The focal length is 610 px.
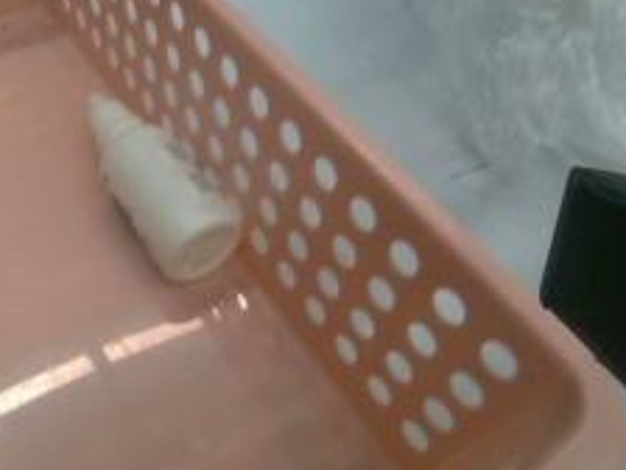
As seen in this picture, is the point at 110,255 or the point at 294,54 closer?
the point at 110,255

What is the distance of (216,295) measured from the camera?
20.6 cm

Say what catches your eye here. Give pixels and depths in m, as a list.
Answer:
- small white bottle (166, 191): 0.192 m
- basket wall (350, 255): 0.164 m

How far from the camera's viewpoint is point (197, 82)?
193 mm

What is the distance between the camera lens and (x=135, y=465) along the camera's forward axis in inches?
6.67

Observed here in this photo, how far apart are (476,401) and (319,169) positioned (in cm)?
6.7

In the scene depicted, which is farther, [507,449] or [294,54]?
[294,54]

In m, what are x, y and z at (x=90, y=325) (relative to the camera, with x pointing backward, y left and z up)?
(-0.190, 0.073, -0.030)

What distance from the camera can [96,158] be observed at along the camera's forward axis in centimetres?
23.1

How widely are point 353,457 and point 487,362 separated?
0.212ft

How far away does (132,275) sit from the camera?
20.4cm

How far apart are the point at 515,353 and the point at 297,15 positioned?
22.9cm

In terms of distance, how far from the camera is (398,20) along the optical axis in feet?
1.056

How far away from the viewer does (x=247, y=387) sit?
19.0 centimetres

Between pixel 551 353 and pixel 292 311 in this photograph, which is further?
pixel 292 311

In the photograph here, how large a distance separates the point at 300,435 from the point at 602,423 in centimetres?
9.1

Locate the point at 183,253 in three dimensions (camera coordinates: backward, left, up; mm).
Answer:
(-187, 41, -6)

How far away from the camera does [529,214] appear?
0.858 feet
